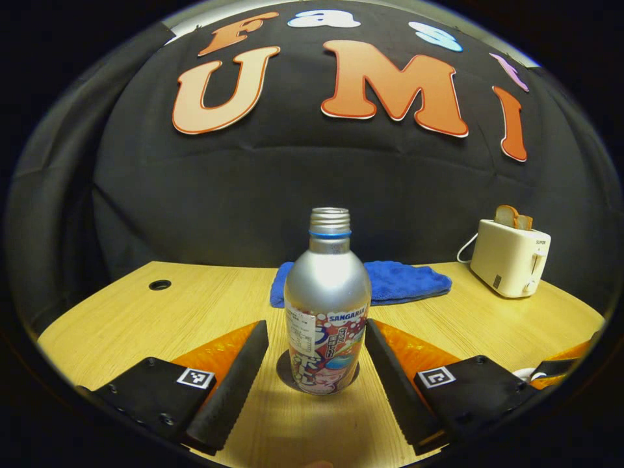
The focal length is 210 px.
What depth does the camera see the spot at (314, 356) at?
4in.
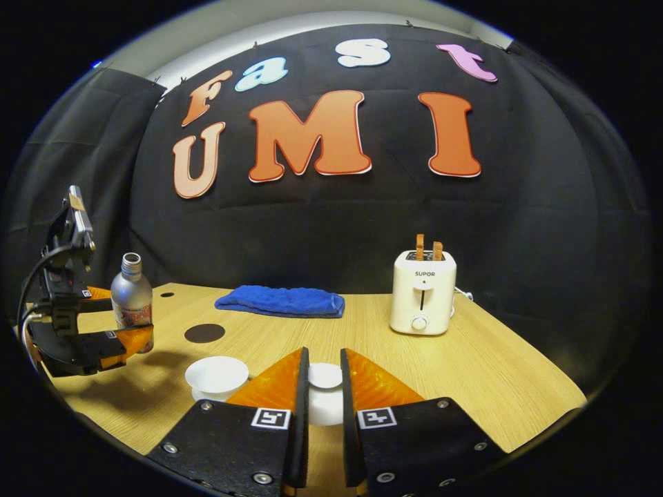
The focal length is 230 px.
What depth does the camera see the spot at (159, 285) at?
31in.
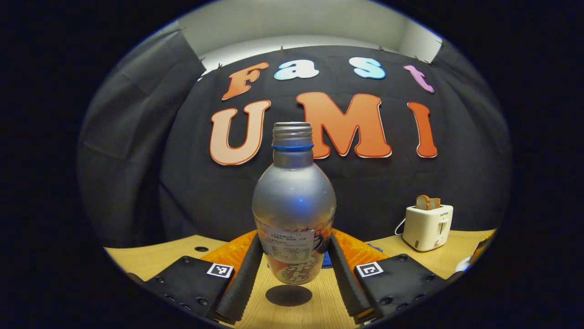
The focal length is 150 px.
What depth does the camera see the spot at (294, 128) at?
3in.
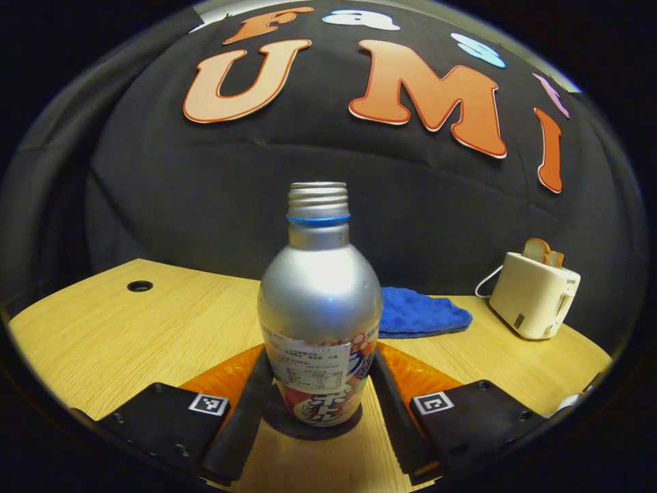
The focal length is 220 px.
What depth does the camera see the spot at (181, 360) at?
6in.
